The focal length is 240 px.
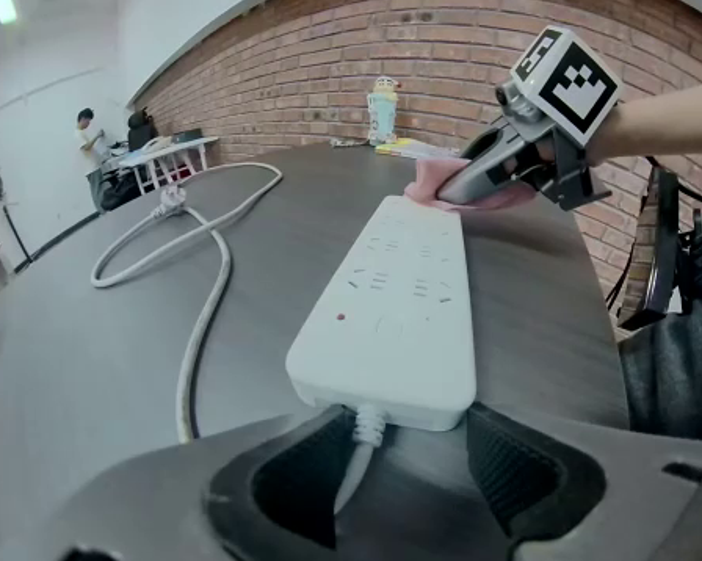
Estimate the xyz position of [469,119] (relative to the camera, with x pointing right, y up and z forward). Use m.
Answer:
(0.357, 0.532, 0.621)

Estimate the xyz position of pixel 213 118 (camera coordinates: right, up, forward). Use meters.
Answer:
(-1.033, 1.151, 1.476)

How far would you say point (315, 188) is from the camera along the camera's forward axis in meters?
0.380

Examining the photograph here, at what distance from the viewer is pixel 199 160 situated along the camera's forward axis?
159.4 cm

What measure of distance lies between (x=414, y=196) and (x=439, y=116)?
2.222 feet

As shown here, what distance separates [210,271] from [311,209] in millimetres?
151

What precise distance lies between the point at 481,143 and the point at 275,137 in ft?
4.276

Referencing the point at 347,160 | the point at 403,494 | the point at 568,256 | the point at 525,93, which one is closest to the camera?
the point at 403,494

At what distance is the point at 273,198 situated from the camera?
0.355 meters

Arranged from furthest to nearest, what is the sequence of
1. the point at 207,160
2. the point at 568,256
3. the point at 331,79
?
the point at 207,160 → the point at 331,79 → the point at 568,256

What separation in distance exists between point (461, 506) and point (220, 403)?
12.9 centimetres

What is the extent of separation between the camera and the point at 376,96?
0.652m

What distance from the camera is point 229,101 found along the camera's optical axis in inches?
50.76

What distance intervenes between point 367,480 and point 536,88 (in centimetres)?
26.5

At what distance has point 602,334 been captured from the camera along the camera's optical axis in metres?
0.121

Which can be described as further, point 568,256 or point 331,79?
point 331,79

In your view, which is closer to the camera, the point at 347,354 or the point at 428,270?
the point at 347,354

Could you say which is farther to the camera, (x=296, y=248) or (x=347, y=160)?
(x=347, y=160)

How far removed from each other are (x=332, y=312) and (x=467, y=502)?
114 millimetres

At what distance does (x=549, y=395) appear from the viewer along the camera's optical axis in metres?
0.097

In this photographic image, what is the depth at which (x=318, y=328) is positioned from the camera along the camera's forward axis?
12.3 centimetres

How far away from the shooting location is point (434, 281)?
14.2 centimetres

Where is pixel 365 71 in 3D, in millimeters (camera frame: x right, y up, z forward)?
(18, 794, 742)
